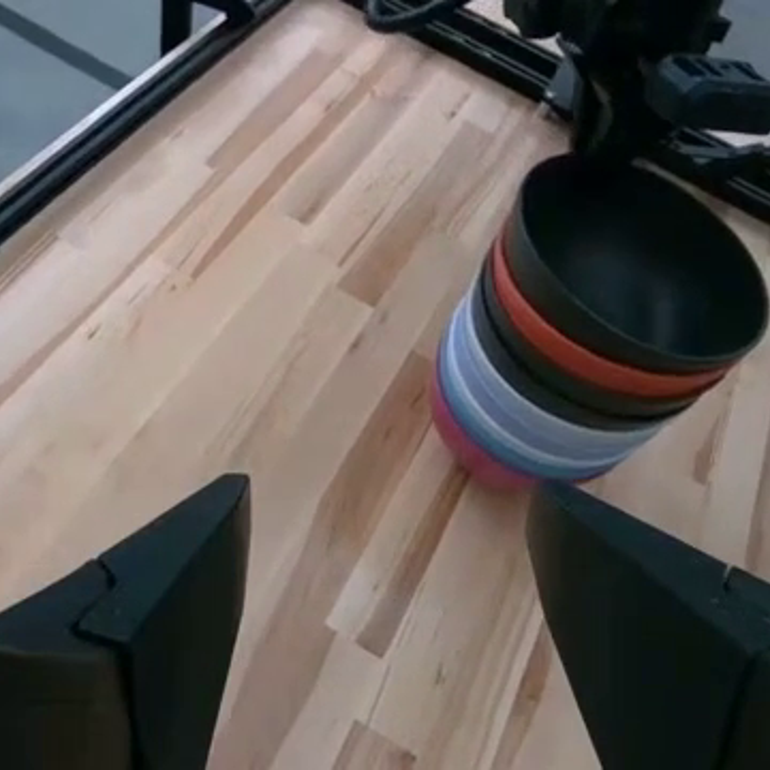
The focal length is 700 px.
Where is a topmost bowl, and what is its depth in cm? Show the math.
Pixel: (636, 270)
Endpoints: (509, 219), (766, 317)
Apparent size = sqrt((766 - 509)^2 + (317 - 219)^2) = 275 px
Actual size ≈ 15.2 cm
Depth = focal length * actual size / apparent size = 700 * 15.2 / 275 = 38.7 cm
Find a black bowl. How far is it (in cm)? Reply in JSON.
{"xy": [617, 405], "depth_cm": 37.9}
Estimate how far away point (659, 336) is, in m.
0.416
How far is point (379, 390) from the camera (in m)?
0.553
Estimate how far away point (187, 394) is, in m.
0.513
